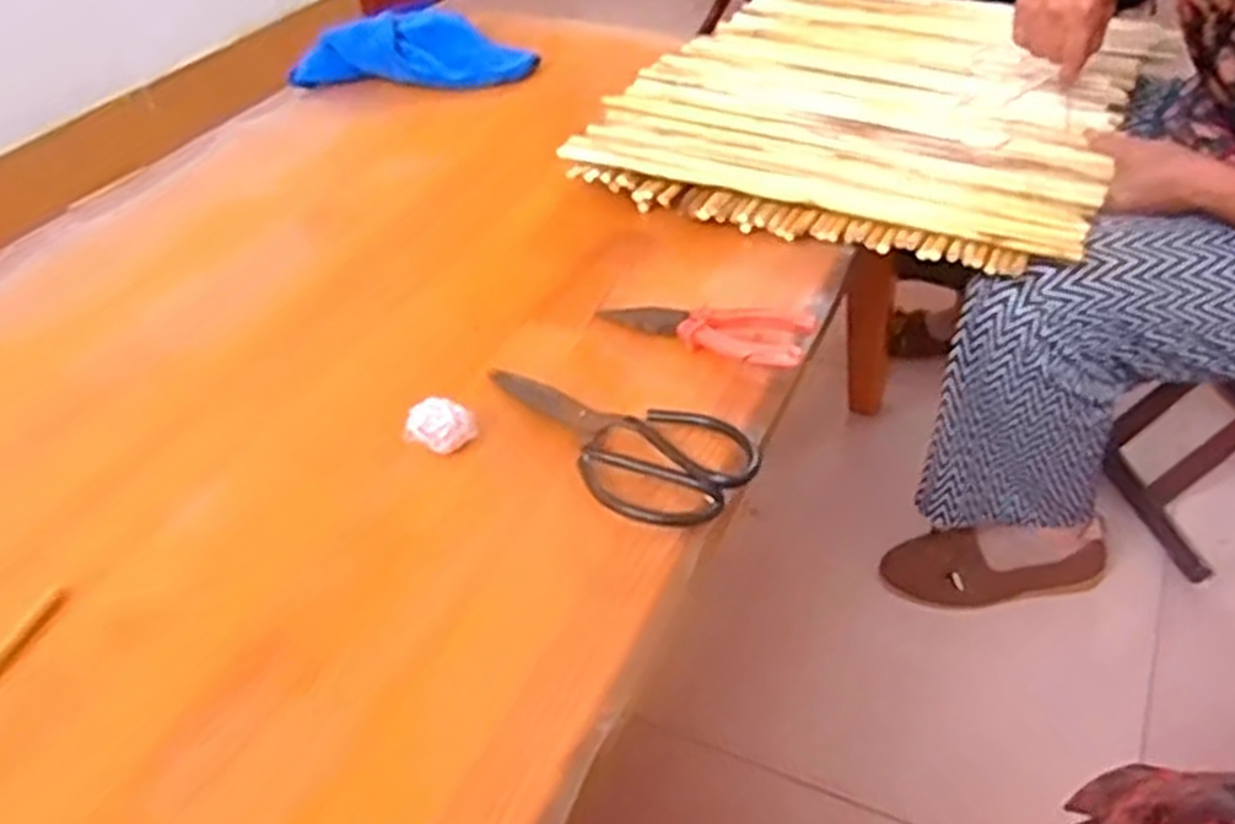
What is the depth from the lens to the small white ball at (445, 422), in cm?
60.1
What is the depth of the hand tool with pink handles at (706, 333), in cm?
68.1
